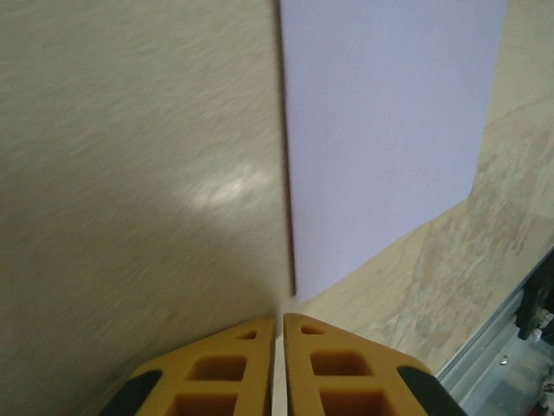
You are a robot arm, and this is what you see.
1. What depth would a depth sensor at the camera report for the spot at <553, 106>?
Options: 36.8 cm | 77.2 cm | 161.9 cm | 17.5 cm
17.5 cm
2. From the camera, how far is the spot at <177, 250>?
Options: 4.4 cm | 6.9 cm | 10.8 cm
6.9 cm
3. Guess how far the spot at <478, 361> is from the lens.
Options: 13.3 cm | 99.4 cm | 50.8 cm | 26.0 cm
26.0 cm
4. Which is further off, the spot at <267, 32> or the spot at <318, 190>?
Options: the spot at <267, 32> | the spot at <318, 190>
the spot at <318, 190>
5. distance from camera to the spot at <50, 190>?
Options: 5.2 cm | 2.7 cm | 1.4 cm | 9.8 cm
5.2 cm
6. How far from the camera would you say the spot at <170, 165> is?
Options: 6.2 cm | 3.8 cm | 2.4 cm
6.2 cm
